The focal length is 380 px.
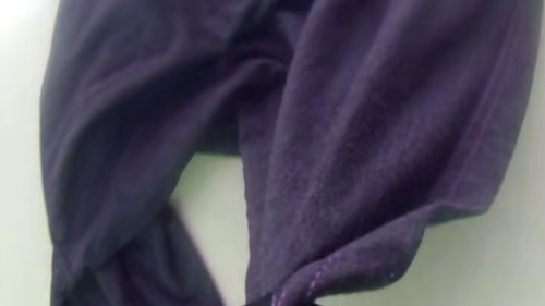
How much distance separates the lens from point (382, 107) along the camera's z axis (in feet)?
0.691

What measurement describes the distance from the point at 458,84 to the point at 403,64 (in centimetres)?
4.1

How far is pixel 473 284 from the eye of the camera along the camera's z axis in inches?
9.29

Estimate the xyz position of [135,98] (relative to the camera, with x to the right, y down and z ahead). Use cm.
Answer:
(-9.4, -4.0, 24.8)

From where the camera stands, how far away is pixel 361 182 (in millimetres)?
199

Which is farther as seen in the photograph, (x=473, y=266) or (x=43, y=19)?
(x=43, y=19)

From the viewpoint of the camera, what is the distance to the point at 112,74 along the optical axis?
0.824ft

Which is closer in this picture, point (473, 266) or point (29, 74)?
point (473, 266)

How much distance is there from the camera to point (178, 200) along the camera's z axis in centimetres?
26.9

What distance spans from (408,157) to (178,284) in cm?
18.2

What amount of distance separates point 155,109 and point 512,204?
270mm

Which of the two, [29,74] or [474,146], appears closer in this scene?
[474,146]

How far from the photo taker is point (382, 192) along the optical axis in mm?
199

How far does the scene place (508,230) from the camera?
0.776ft

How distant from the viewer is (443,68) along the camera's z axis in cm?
22.0

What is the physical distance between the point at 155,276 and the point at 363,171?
0.169 m

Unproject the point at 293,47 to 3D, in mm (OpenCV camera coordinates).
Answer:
(14, -73, 252)

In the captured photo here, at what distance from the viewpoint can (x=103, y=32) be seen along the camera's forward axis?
0.853 feet

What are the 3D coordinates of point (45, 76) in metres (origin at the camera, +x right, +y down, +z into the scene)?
(-0.188, -0.070, 0.269)

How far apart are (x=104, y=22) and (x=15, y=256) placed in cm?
22.7

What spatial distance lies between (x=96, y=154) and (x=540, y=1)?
361 millimetres
